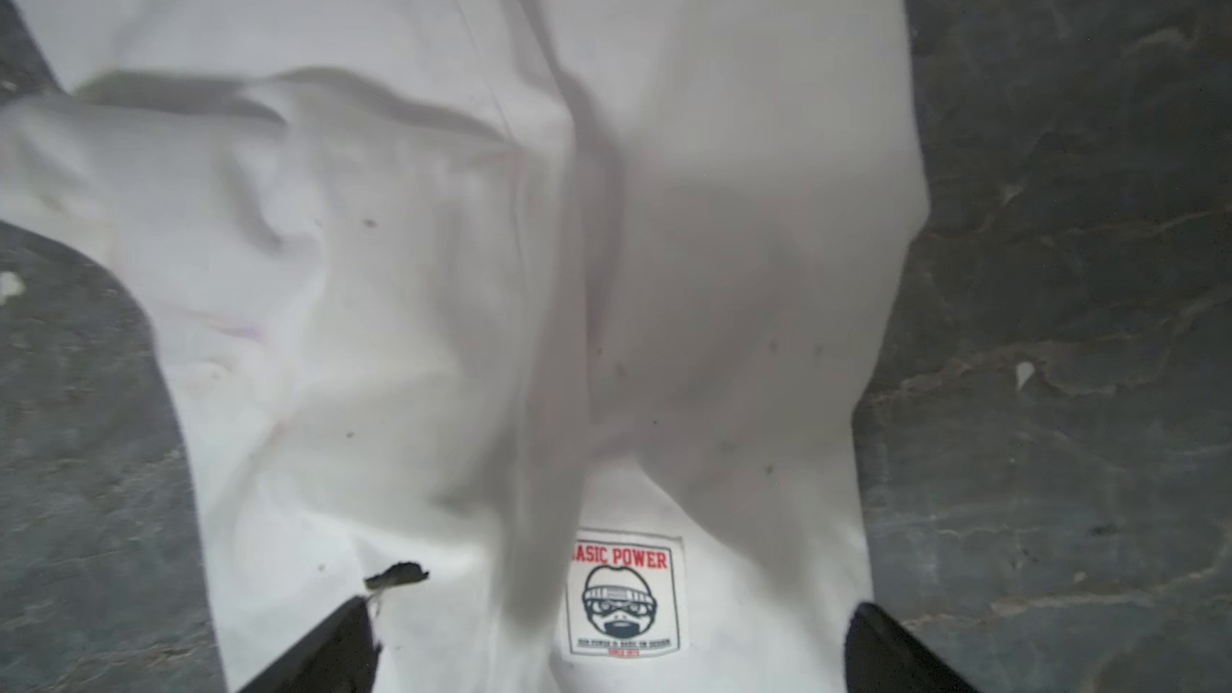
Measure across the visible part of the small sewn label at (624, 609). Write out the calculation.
Actual size ≈ 4.2 cm
Endpoints: (621, 658), (630, 533)
Size in the image = √((630 - 621)² + (658 - 533)²) = 125 px
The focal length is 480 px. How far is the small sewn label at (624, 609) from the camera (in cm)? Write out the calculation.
Distance from the camera = focal length · actual size / size in the image = 480 · 4.2 / 125 = 16.1 cm
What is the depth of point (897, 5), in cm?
11.7
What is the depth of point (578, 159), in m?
0.127
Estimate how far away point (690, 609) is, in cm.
15.3
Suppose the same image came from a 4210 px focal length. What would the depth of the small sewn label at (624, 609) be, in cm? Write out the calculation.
Distance from the camera = focal length · actual size / size in the image = 4210 · 4.2 / 125 = 141.5 cm
